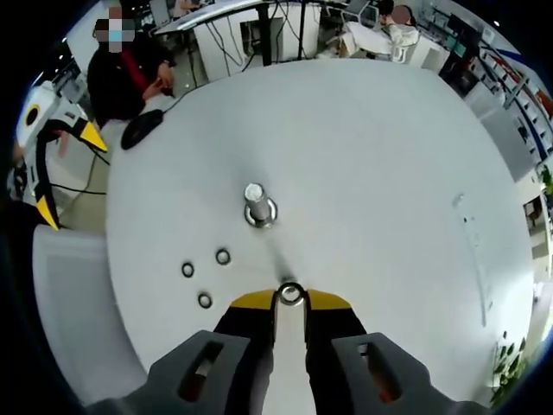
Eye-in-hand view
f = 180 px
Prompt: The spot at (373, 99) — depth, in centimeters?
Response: I'd say 28.3 centimeters.

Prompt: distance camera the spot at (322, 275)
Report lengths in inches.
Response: It's roughly 7.3 inches from the lens.

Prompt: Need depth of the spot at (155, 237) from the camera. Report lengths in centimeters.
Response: 20.0 centimeters, roughly.

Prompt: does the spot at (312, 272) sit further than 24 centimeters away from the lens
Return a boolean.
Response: false

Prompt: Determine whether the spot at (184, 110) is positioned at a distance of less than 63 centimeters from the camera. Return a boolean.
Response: true

